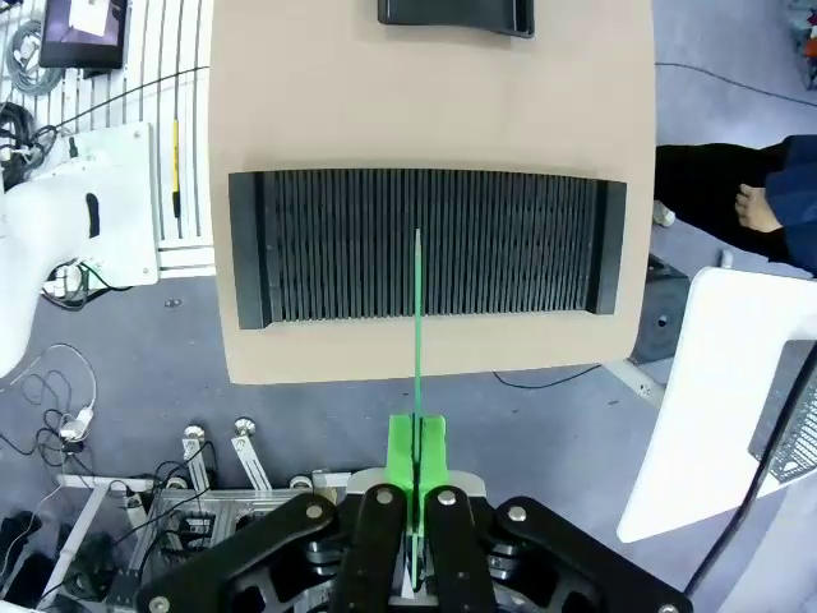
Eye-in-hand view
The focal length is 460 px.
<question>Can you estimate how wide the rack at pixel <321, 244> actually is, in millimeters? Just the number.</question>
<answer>179</answer>
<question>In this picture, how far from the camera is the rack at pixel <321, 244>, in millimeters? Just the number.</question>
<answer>518</answer>
